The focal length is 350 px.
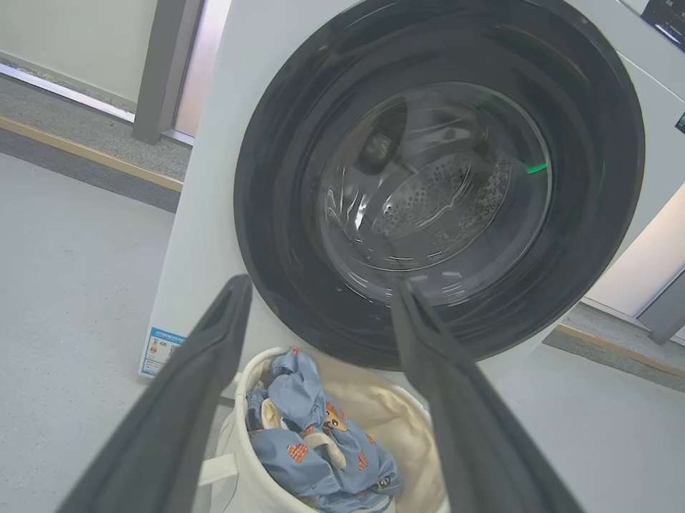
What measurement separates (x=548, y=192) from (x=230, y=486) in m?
0.513

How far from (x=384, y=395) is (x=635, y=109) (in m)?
0.495

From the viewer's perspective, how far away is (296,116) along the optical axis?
364mm

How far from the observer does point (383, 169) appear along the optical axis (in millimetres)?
457

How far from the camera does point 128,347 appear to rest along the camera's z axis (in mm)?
634

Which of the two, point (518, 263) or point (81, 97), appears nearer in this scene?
point (518, 263)

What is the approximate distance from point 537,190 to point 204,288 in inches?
18.22

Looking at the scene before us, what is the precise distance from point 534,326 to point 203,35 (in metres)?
1.130

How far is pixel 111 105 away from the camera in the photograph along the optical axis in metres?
1.069

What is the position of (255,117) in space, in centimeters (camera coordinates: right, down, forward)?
(-9.1, -14.5, 36.0)

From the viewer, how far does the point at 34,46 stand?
984mm

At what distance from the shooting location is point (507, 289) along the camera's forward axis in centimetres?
49.7

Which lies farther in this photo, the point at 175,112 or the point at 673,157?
the point at 175,112

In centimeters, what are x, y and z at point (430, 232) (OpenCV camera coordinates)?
(12.5, -3.4, 51.2)

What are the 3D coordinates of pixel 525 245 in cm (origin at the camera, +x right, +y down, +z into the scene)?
(24.3, -1.5, 48.0)

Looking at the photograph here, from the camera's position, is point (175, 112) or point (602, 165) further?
point (175, 112)

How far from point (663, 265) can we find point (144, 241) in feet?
6.899

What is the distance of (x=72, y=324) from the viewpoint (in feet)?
2.051

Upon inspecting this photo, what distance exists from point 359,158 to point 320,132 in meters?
0.068

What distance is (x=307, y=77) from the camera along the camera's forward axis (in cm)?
34.0

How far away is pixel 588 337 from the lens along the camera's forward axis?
1.454m

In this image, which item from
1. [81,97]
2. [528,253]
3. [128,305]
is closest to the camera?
[528,253]

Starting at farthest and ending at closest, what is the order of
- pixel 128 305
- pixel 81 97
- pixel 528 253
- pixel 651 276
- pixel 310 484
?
pixel 651 276 > pixel 81 97 > pixel 128 305 > pixel 528 253 > pixel 310 484
